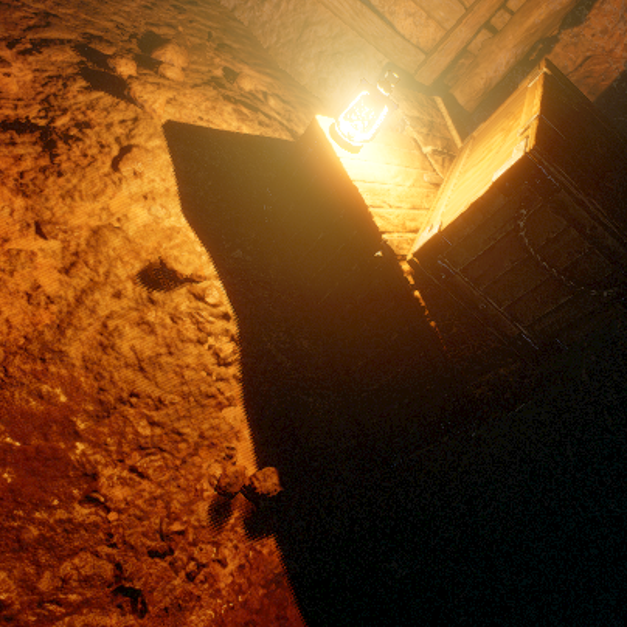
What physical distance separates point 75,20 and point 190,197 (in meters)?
1.89

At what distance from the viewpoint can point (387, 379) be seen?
2.86 meters

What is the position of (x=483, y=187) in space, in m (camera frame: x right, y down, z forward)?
(0.84, -0.63, 2.35)

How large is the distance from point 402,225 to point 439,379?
925 mm

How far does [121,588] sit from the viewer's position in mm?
2182

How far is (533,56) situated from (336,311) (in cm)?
343

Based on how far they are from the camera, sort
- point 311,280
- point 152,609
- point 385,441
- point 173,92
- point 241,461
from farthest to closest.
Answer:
point 173,92
point 311,280
point 385,441
point 241,461
point 152,609

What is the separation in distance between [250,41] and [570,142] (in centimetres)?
386

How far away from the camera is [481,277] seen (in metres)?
2.59

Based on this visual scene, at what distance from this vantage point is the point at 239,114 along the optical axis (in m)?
4.01

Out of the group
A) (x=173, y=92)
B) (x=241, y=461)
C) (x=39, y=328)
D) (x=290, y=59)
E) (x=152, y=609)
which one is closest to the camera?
(x=152, y=609)

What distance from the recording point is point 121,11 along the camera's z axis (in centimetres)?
425

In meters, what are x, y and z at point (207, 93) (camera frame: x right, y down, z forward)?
(-0.84, -1.77, 3.95)

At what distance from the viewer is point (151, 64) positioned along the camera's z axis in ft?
13.2

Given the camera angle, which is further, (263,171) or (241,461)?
(263,171)

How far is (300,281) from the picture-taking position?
3.31 meters

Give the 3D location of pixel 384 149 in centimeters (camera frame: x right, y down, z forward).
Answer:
(48, -111, 326)

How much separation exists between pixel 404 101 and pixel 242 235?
1.84 m

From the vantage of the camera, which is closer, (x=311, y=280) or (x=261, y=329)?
(x=261, y=329)

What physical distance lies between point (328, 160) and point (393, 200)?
0.47 m

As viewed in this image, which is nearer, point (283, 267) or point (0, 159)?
point (0, 159)

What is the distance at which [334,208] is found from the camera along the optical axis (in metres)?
3.02

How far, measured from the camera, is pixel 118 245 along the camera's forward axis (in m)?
2.89
